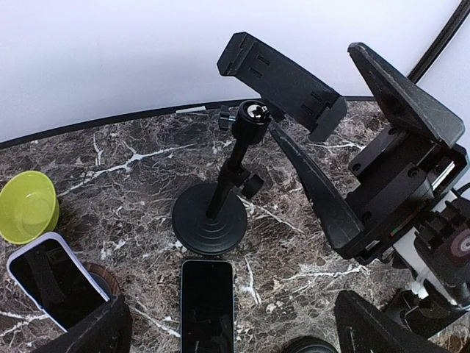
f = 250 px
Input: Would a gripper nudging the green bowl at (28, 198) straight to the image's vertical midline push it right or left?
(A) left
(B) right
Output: (B)
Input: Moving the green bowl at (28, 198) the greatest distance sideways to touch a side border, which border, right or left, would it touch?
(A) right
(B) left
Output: (A)
